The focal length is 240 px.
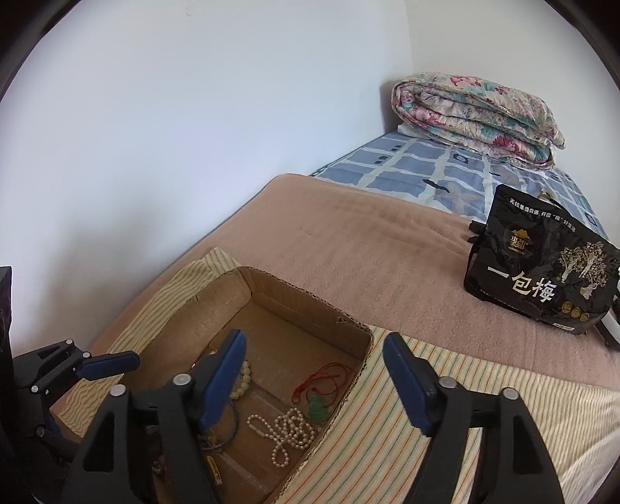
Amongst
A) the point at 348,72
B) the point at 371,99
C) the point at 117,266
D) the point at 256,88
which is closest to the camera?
the point at 117,266

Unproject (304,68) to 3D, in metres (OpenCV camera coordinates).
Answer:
(-0.017, -0.492, 0.429)

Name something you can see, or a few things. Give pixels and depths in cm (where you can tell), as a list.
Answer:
- black snack bag [538,267]
- pearls [288,430]: 17.7 cm

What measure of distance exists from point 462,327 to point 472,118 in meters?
0.866

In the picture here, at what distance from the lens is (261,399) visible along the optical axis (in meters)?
0.201

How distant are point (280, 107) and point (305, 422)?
0.564 m

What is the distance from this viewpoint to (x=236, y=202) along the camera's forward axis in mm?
463

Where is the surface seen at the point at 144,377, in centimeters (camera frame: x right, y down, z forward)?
(-17.1, 11.1, 18.1)

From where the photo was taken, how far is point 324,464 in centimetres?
15.5

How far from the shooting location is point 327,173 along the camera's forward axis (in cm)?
59.1

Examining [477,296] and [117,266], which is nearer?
[477,296]

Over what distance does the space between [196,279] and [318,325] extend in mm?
213

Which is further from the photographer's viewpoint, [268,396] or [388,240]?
[388,240]

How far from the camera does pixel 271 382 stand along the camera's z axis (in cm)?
21.2

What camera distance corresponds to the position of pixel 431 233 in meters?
0.349

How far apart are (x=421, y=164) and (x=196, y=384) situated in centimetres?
71.4

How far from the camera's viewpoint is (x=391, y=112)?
0.882m

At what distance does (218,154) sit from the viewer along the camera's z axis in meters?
0.381
